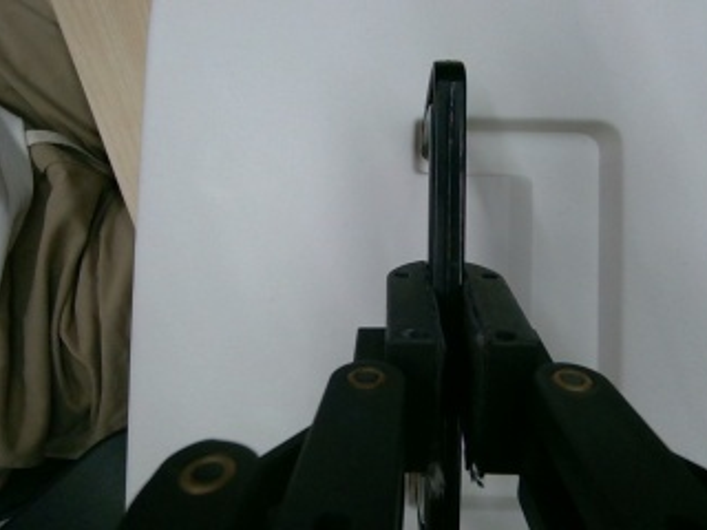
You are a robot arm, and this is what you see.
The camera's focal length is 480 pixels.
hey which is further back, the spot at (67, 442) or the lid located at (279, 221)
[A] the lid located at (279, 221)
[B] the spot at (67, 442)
B
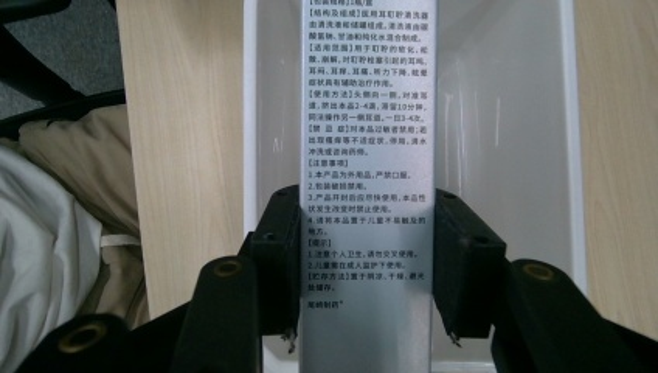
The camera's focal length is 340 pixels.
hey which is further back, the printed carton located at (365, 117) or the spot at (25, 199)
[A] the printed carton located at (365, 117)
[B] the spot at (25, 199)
B
